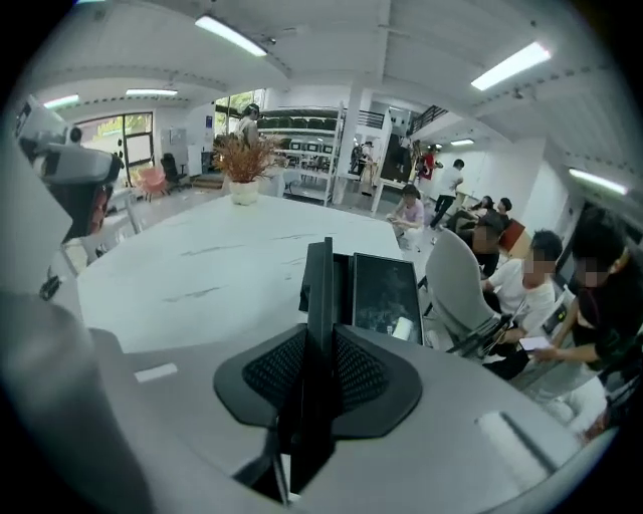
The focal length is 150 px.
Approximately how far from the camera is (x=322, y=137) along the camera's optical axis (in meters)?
2.631

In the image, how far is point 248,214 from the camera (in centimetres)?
45.7

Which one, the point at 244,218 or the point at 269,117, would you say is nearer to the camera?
the point at 244,218

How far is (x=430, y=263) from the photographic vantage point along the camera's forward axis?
66.1cm

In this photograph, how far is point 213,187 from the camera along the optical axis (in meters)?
3.389

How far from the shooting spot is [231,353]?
14.4cm

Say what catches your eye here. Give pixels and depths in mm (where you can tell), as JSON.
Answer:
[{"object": "handset", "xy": [319, 291]}, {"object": "grey chair", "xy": [456, 287], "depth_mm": 470}]

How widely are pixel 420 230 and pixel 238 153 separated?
218.4cm

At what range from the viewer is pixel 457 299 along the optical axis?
467 millimetres

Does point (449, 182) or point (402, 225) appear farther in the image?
point (449, 182)

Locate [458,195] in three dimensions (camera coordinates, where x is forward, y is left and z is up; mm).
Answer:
(3223, -3799, 1538)

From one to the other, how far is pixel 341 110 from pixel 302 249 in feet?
9.922

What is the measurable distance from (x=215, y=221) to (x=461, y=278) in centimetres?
86.1

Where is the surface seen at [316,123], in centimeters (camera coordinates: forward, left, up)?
(243.6, 8.8, 245.2)

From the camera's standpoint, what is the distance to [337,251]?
35.5 cm

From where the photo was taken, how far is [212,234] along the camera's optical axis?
0.340 meters

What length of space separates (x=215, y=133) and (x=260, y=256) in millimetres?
7336

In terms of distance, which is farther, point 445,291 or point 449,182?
point 449,182
